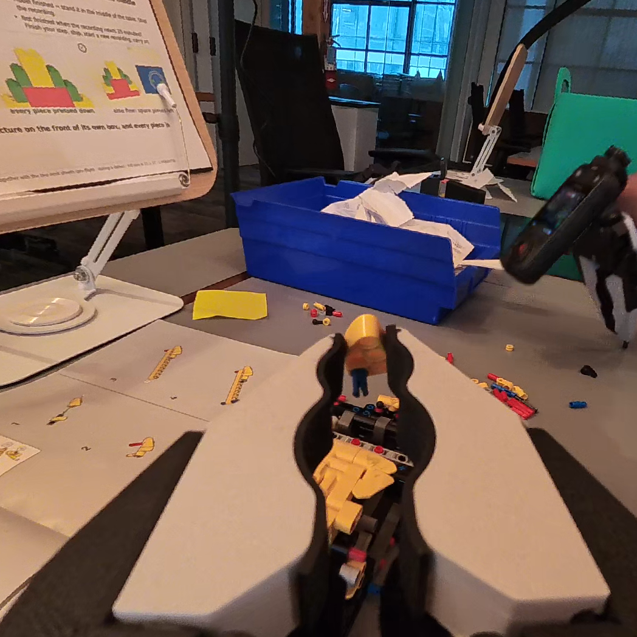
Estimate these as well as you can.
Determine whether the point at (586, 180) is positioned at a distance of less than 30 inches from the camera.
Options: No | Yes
Yes
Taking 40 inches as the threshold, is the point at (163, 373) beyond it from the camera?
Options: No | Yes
No
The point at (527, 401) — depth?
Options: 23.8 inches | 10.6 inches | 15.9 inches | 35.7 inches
15.9 inches
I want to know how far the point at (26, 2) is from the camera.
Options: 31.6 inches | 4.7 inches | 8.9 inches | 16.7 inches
16.7 inches
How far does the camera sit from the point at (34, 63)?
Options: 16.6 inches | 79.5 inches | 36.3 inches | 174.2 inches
16.6 inches
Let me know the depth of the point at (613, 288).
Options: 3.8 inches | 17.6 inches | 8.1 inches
17.6 inches
